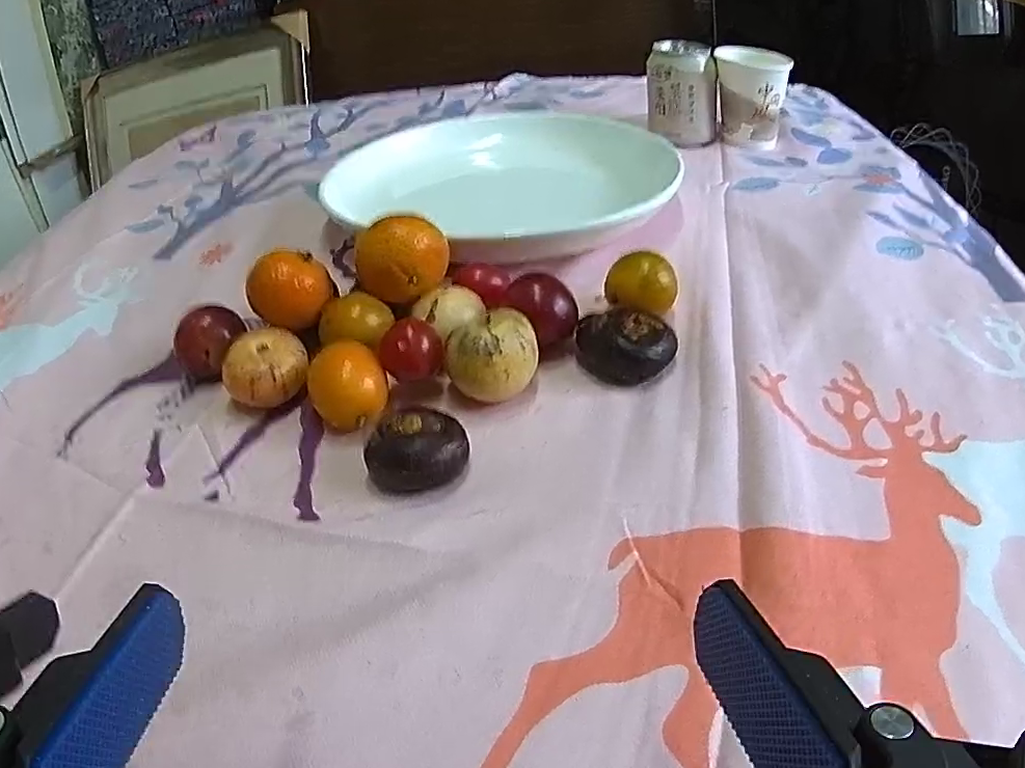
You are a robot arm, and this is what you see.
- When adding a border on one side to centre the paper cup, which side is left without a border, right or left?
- left
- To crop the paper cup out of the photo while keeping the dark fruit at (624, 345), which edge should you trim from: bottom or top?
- top
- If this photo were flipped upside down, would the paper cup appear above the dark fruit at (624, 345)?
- no
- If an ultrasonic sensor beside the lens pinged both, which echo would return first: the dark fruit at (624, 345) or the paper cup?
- the dark fruit
